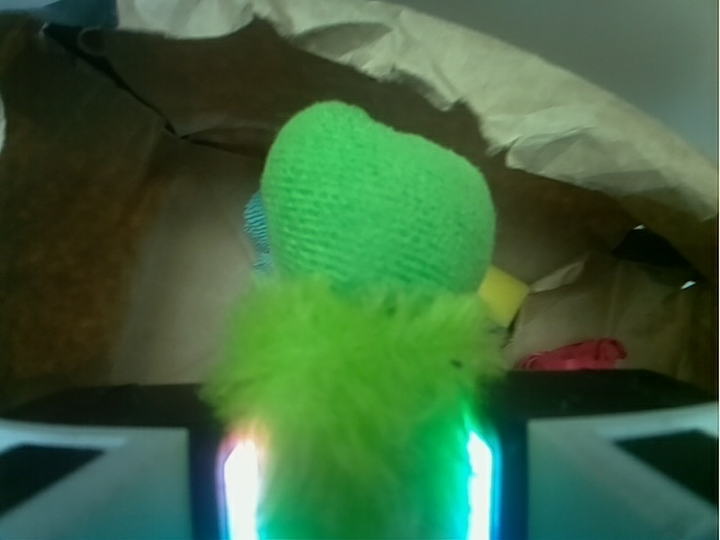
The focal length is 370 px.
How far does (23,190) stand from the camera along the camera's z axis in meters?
0.131

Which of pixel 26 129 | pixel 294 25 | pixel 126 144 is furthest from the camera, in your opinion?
pixel 126 144

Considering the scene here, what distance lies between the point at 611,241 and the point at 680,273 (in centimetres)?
3.6

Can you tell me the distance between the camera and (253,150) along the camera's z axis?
0.202 metres

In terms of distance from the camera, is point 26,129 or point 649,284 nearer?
point 26,129

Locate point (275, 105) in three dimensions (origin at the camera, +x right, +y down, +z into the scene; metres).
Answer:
(-0.030, -0.078, 0.167)

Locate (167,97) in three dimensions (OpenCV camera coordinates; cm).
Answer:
(-7.6, -7.8, 15.7)

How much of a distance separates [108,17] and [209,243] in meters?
0.124

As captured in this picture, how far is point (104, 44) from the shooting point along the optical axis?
11.2cm

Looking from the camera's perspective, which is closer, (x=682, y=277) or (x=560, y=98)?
(x=560, y=98)

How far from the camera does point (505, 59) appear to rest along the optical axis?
9.0cm

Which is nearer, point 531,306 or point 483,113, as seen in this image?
point 483,113

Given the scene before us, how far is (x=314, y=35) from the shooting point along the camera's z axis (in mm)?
79

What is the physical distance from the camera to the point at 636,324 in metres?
0.182

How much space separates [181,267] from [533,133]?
0.176 metres

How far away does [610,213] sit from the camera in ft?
0.582

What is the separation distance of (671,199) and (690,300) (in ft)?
0.394

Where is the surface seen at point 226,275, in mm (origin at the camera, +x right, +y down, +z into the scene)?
(-62, 0, 198)

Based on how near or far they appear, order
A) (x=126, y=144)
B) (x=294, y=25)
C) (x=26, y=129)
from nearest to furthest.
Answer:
1. (x=294, y=25)
2. (x=26, y=129)
3. (x=126, y=144)

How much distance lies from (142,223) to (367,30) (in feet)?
0.546

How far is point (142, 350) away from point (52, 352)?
0.135ft

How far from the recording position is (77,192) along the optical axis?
0.506 ft

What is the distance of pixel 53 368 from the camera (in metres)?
0.165
